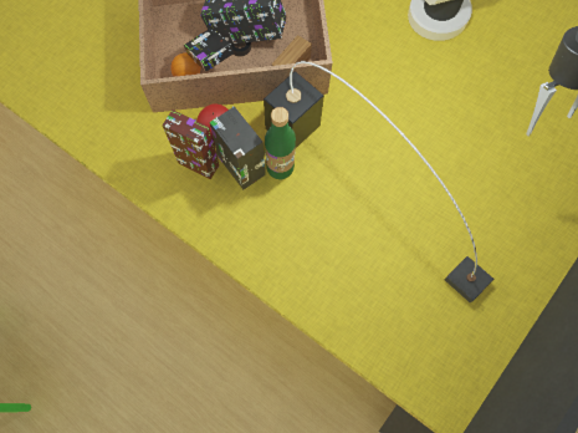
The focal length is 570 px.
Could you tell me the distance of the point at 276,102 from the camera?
114.0cm

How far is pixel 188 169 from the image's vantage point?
4.053ft

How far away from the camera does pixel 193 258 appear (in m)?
2.04

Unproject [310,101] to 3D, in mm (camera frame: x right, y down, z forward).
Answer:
(37, -228, 1141)

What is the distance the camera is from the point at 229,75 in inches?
46.30

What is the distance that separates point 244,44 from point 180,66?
0.18m

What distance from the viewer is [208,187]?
4.012 ft

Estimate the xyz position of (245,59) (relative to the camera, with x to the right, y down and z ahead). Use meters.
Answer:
(-0.107, -0.365, 1.322)

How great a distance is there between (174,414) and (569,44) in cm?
155.6

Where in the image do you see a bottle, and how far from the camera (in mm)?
(280, 146), 1087 mm

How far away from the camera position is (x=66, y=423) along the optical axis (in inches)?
72.66

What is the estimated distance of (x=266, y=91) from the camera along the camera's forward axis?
1.25 metres

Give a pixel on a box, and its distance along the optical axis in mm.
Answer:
(192, 143), 1077 mm

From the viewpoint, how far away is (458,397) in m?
1.09
